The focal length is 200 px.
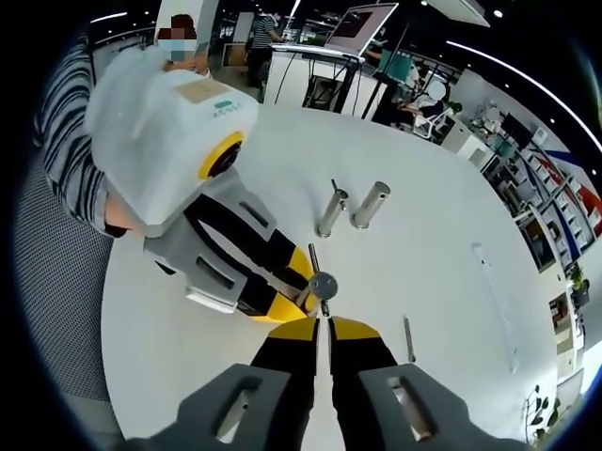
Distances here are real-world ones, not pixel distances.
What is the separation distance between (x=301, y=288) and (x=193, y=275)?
9.2 centimetres

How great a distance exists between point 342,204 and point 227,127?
129 mm

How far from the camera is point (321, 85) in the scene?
6.306 feet

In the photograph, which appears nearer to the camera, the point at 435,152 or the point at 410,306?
the point at 410,306

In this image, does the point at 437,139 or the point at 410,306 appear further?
the point at 437,139

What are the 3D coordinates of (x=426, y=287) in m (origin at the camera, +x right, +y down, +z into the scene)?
(0.146, 0.072, 0.220)

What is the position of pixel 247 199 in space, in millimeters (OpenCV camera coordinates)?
(-47, -23, 138)

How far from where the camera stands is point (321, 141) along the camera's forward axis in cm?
35.8

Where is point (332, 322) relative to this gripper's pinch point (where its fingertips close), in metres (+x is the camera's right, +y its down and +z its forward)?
(0.007, -0.010, -0.022)

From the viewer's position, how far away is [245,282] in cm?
11.5

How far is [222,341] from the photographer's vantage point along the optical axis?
13.6 centimetres

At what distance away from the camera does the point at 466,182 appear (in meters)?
0.50

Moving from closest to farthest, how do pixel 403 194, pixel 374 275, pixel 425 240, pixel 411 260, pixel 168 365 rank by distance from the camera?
pixel 168 365 → pixel 374 275 → pixel 411 260 → pixel 425 240 → pixel 403 194

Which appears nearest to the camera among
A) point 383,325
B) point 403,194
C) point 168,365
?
point 168,365

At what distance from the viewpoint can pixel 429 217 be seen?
30.8 cm

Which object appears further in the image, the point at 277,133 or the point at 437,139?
the point at 437,139

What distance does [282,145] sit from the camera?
1.042 feet

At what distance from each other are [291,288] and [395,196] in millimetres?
234

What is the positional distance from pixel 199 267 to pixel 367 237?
0.20 m

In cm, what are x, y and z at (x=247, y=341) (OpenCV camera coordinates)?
(-5.4, 9.3, 14.3)

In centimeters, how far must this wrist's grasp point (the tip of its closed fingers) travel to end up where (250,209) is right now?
9.2

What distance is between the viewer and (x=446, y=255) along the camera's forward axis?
0.27 metres

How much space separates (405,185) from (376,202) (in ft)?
0.60

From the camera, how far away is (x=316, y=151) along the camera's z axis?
12.98 inches

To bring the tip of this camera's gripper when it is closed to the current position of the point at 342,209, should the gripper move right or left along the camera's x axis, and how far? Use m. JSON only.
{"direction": "right", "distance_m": 0.023}

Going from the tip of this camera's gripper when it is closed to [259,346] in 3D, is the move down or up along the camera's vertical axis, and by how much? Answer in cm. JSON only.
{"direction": "down", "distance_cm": 3.5}

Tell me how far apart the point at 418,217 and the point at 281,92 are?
6.117ft
